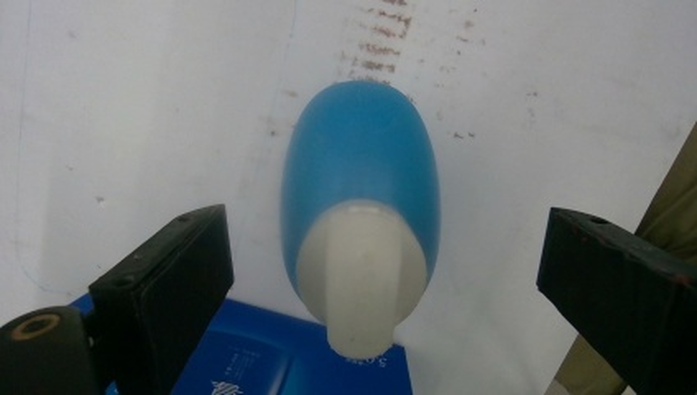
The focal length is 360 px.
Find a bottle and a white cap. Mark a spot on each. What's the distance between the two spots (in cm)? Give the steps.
Bottle: pixel (359, 190), depth ≈ 10.0 cm
White cap: pixel (362, 260), depth ≈ 8.2 cm
Difference across the image ≈ 1.7 cm
Depth difference = 10.0 - 8.2 = 1.8 cm
Distance = sqrt(difference across the image^2 + depth difference^2) = sqrt(1.7^2 + 1.8^2) = 2.5 cm
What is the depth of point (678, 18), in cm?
24.9
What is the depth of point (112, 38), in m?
0.255
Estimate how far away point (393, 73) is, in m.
0.257
